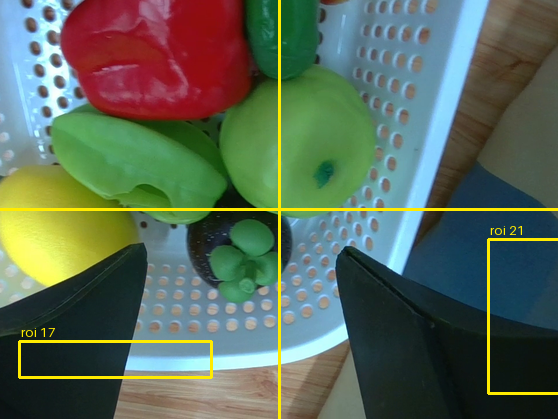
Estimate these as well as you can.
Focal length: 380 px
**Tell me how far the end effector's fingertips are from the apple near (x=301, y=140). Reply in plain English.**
The fingertips are 57 mm from the apple near (x=301, y=140).

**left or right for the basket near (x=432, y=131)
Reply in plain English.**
Right, as far as I can tell.

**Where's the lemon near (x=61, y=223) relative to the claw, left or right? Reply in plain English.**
Easy: left.

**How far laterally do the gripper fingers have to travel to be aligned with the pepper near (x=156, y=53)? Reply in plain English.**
I'd say 35 mm left.

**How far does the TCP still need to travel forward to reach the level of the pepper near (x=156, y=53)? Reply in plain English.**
Approx. 68 mm.

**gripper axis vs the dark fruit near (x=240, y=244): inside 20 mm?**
no

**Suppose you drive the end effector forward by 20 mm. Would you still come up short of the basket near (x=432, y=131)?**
yes

